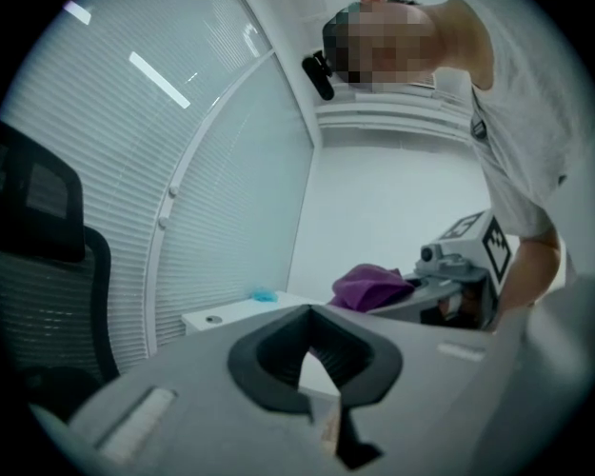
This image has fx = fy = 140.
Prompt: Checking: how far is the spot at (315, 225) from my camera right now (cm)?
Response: The z-distance from the camera to the spot at (315, 225) is 145.3 cm.

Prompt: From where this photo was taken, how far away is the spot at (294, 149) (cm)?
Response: The depth of the spot at (294, 149) is 112.7 cm.

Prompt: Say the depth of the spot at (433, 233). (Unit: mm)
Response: In this image, the depth of the spot at (433, 233) is roughly 1101 mm.

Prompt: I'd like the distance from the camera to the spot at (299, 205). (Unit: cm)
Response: The distance from the camera to the spot at (299, 205) is 136.5 cm.

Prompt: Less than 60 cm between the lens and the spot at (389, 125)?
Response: no

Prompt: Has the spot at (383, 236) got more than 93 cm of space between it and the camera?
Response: yes

